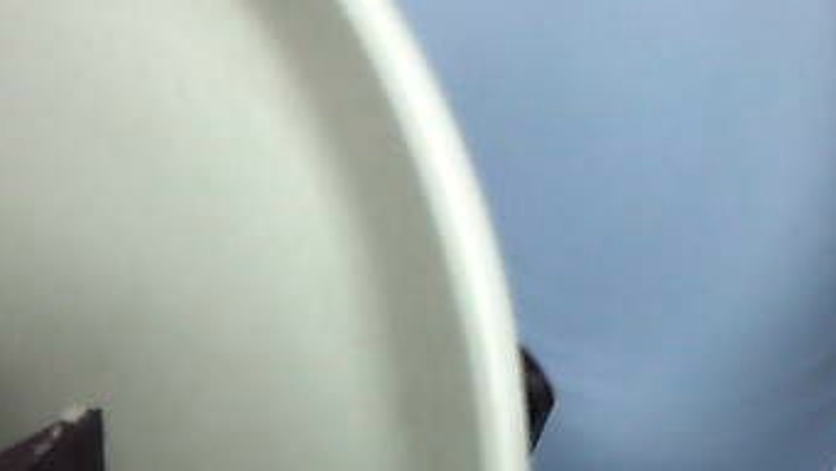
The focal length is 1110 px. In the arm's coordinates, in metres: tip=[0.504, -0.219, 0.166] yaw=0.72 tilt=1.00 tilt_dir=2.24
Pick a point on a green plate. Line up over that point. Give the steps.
Green plate: pixel (101, 244)
Going straight down, the gripper lands at: (483, 442)
Gap right in the picture ≈ -0.064 m
Gap up in the picture ≈ 0.056 m
Picture right, in the arm's axes = (cos(yaw), sin(yaw)) = (cos(0.72), sin(0.72)) = (0.752, 0.659)
Picture up, in the arm's axes = (-sin(yaw), cos(yaw)) = (-0.659, 0.752)
Move = gap right × picture right + gap up × picture up = -0.064 × (0.752, 0.659) + 0.056 × (-0.659, 0.752) = (-0.085, 0.000) m
New position = tip + move = (0.504, -0.219) + (-0.085, 0.000) = (0.419, -0.219) m
Length of the move = √((-0.085)² + 0.000²) = 0.085 m
Lined up before the move (within 0.02 m)? 0.085 ≥ 0.02, so no
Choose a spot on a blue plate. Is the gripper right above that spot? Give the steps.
Blue plate: pixel (712, 69)
Going straight down, the gripper lands at: (483, 442)
Gap right in the picture ≈ 0.050 m
Gap up in the picture ≈ 0.102 m
Picture right, in the arm's axes = (cos(yaw), sin(yaw)) = (cos(0.72), sin(0.72)) = (0.752, 0.659)
Picture up, in the arm's axes = (-sin(yaw), cos(yaw)) = (-0.659, 0.752)
Move = gap right × picture right + gap up × picture up = 0.050 × (0.752, 0.659) + 0.102 × (-0.659, 0.752) = (-0.030, 0.110) m
New position = tip + move = (0.504, -0.219) + (-0.030, 0.110) = (0.474, -0.109) m
Length of the move = √((-0.030)² + 0.110²) = 0.114 m
Lined up (within 0.02 m)? 0.114 ≥ 0.02, so no
